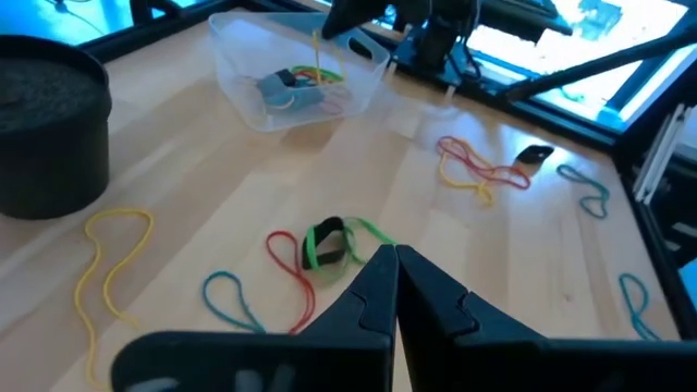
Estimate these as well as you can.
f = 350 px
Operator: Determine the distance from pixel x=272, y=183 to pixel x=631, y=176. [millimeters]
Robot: That's roughly 560 millimeters.
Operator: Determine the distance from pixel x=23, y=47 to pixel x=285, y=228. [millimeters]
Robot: That's roughly 244 millimeters.
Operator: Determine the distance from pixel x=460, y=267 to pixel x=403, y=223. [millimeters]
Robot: That's roughly 70 millimeters.
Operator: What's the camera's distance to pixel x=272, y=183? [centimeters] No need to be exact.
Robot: Its depth is about 36 centimeters.
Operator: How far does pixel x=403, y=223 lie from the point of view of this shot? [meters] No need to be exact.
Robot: Its depth is about 0.37 meters.
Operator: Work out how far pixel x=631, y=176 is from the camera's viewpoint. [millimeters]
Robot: Around 555 millimeters.
